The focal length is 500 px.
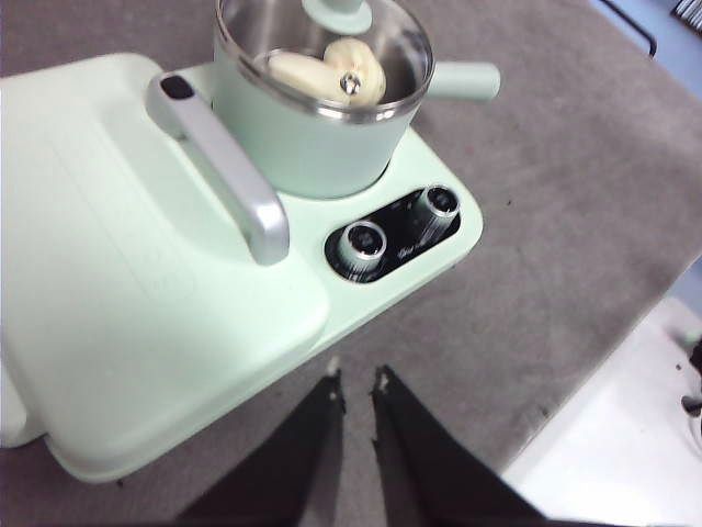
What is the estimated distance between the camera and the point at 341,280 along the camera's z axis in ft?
1.171

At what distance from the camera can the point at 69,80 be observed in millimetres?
339

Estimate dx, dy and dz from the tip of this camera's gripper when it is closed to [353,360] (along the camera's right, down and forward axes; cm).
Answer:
(-0.5, 4.6, 26.6)

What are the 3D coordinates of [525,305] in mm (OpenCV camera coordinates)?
(156, 39, 467)

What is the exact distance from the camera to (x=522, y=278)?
483mm

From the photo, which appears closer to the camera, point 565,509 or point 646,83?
point 565,509

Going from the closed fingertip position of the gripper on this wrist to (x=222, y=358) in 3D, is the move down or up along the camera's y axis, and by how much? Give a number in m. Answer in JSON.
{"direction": "down", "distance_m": 0.023}

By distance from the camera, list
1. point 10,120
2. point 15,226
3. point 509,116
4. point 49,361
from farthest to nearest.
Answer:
1. point 509,116
2. point 10,120
3. point 15,226
4. point 49,361

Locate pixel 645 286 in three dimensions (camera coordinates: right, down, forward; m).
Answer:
(0.301, 0.023, 0.526)

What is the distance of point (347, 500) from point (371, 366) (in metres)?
0.097

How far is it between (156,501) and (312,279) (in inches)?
6.45

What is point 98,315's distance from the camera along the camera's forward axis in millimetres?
267

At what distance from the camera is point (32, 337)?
25.3 cm

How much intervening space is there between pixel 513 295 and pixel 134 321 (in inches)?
13.10

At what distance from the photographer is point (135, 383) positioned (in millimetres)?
256

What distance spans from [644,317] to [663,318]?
0.028 metres

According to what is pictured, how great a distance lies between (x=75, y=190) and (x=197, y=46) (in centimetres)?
28.5

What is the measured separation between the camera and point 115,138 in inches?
12.83

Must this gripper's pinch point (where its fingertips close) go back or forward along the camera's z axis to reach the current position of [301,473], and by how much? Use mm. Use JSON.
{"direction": "back", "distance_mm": 46}

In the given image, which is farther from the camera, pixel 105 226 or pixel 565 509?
pixel 565 509

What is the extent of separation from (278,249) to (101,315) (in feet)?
0.332

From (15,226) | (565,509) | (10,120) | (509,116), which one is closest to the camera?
(15,226)

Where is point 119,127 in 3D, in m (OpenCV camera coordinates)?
(-0.159, -0.090, 0.331)

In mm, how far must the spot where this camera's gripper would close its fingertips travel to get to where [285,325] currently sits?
179

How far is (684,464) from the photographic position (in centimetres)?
42.8

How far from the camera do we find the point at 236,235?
315 mm

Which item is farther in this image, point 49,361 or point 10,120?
point 10,120
